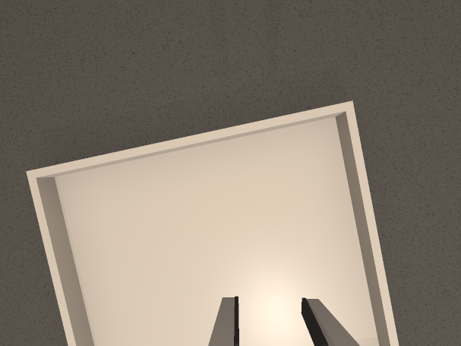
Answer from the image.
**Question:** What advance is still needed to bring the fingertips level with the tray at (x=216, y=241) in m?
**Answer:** about 0.099 meters

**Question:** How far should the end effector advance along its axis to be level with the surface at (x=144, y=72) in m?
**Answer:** about 0.111 meters

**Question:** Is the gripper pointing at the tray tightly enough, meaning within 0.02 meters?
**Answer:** no

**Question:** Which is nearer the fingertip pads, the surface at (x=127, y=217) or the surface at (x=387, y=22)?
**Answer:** the surface at (x=127, y=217)

